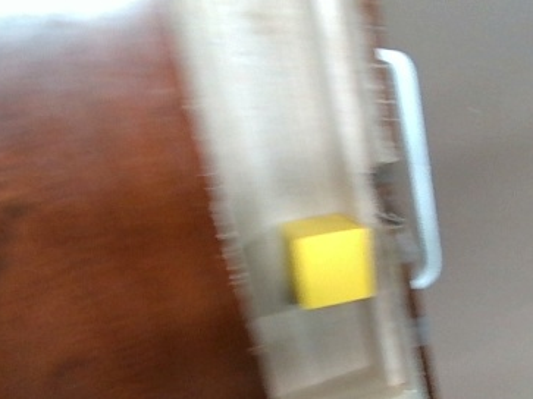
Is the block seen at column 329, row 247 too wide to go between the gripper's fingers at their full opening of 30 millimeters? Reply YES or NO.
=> YES
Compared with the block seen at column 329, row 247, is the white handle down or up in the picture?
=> up
